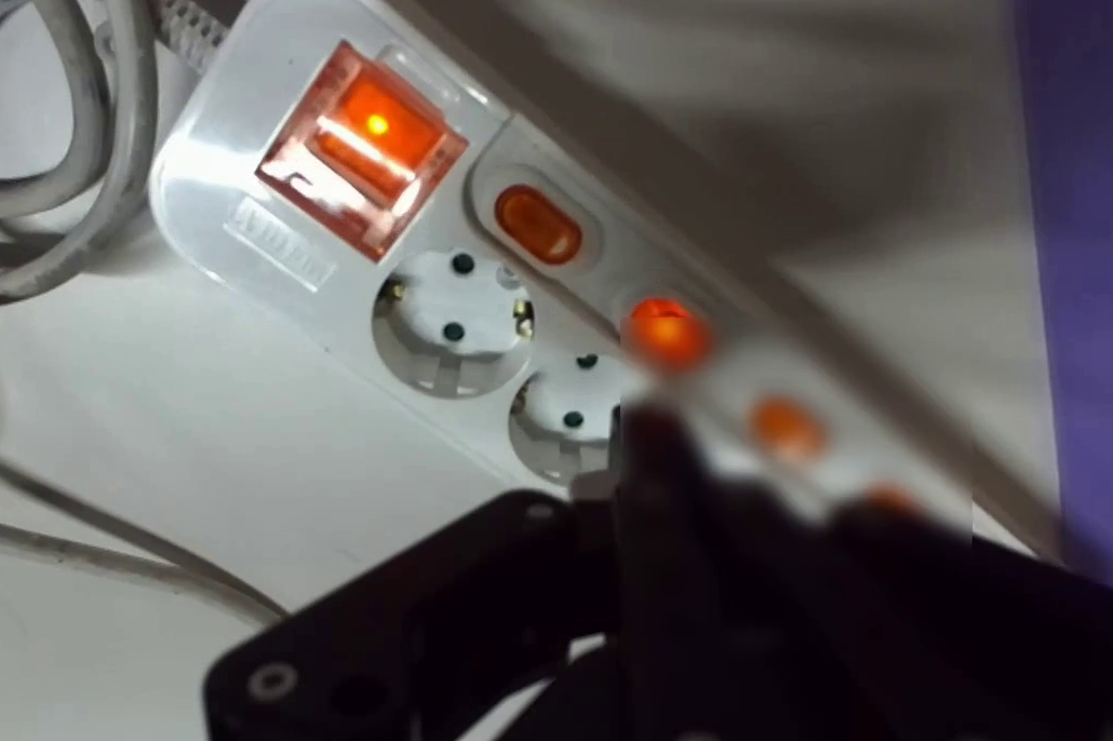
Prompt: what is distance of the large switch near [381, 134] to the camera
Response: The large switch near [381, 134] sits about 17.0 centimeters away.

Prompt: Any idea how wide the large switch near [381, 134] is?
Response: Probably around 3.3 centimeters.

